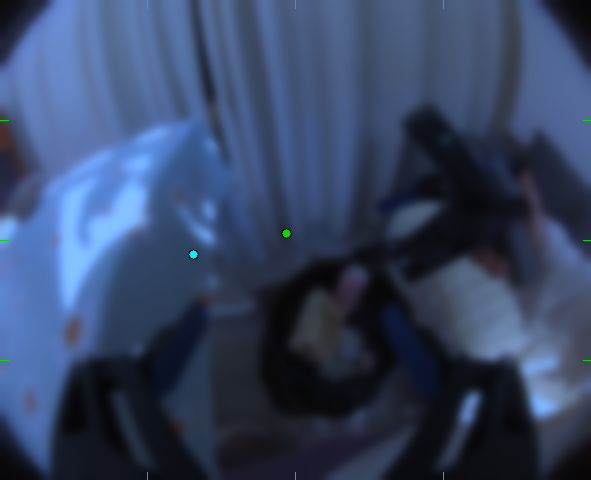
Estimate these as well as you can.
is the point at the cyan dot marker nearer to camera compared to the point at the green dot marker yes
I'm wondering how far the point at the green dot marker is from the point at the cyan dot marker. 84.6 cm
